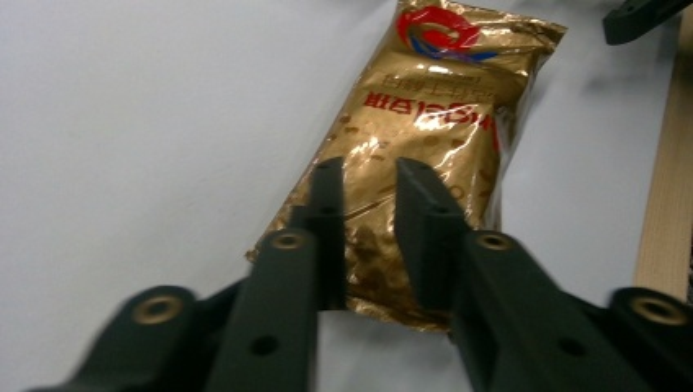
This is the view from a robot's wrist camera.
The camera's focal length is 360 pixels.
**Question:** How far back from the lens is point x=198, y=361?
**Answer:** 6.2 cm

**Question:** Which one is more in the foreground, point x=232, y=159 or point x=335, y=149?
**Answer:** point x=335, y=149

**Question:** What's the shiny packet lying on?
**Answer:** The packet is lying on a white surface.

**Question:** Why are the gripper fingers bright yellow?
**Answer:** They aren't yellow, the gripper fingers are black.

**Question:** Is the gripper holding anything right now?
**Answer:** Nothing visibly held, jaws are open

